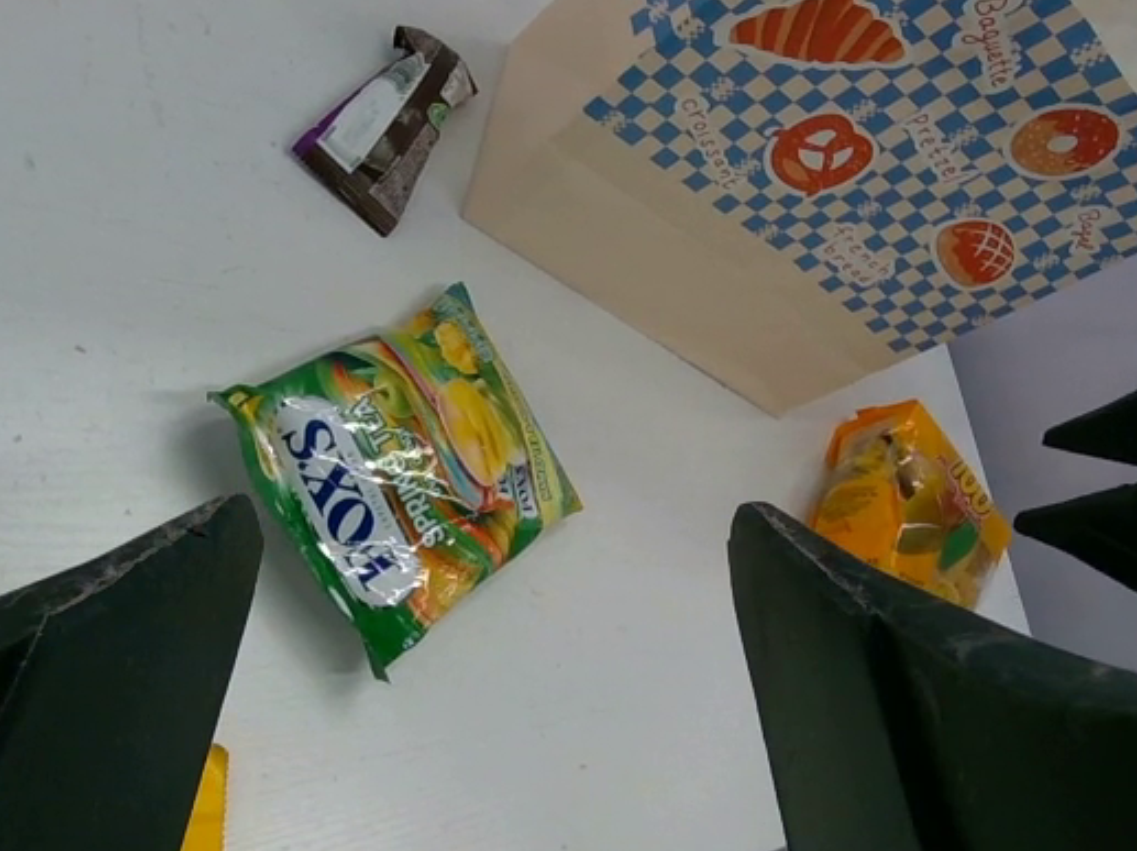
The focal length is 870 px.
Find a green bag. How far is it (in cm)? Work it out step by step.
Location: (401, 469)
Edge pixels: (338, 347), (471, 589)
Size in the image = √((471 - 338)² + (589 - 347)²) = 276 px
Actual size ≈ 12.4 cm
Depth = focal length × actual size / size in the image = 870 × 12.4 / 276 = 39.1 cm
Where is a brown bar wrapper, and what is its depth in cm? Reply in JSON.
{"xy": [381, 124], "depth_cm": 44.0}
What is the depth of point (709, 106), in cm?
42.4
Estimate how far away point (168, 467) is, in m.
0.348
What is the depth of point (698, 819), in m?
0.465
